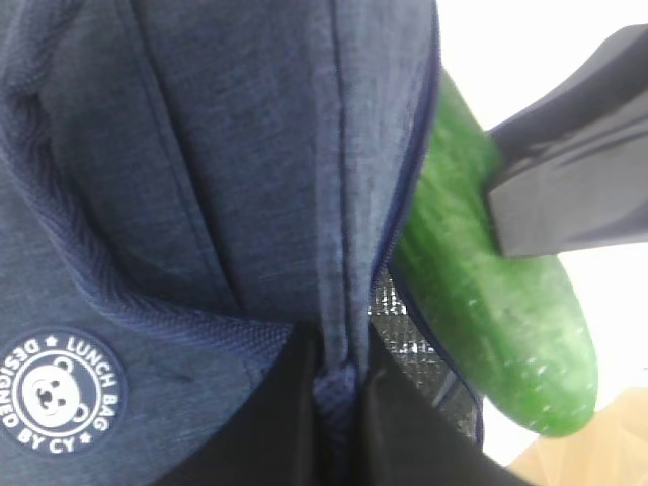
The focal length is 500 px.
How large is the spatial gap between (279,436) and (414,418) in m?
0.021

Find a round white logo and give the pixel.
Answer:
(56, 389)

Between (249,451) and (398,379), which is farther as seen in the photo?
(398,379)

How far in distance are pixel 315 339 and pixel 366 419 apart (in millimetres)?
29

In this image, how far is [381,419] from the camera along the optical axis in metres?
0.077

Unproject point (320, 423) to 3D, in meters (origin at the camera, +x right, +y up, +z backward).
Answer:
(-0.001, -0.035, -0.089)

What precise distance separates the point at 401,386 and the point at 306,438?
0.022 meters

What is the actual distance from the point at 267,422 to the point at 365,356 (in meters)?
0.027

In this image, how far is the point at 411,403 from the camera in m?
0.082

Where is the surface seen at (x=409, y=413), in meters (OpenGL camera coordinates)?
(0.014, -0.030, -0.079)

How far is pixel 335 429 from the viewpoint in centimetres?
8.7

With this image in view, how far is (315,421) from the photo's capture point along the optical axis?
8.4 centimetres

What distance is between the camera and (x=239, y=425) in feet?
0.249

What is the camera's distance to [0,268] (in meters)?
0.144

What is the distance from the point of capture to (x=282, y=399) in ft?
0.272

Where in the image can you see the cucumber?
(476, 305)

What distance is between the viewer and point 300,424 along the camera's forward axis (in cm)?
7.6
